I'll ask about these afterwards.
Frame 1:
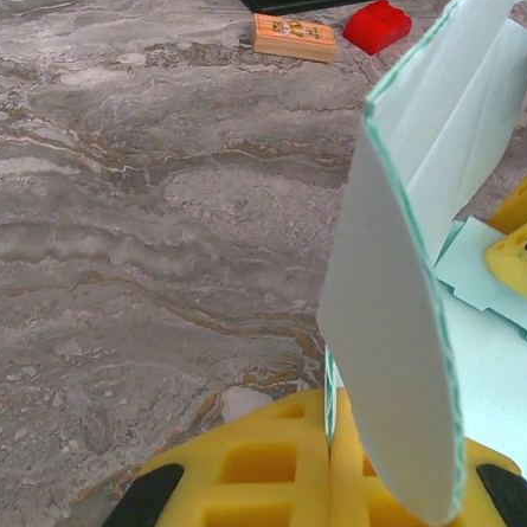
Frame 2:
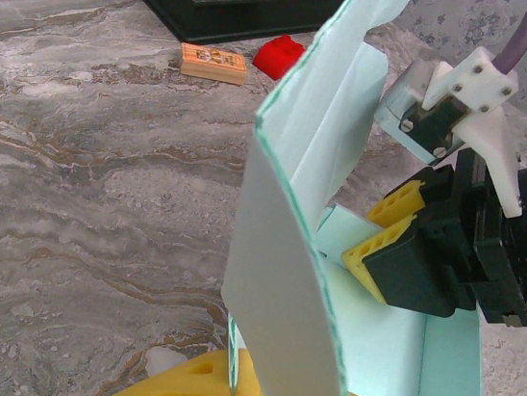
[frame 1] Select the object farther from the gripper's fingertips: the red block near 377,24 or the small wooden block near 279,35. The red block
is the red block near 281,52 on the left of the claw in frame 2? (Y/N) N
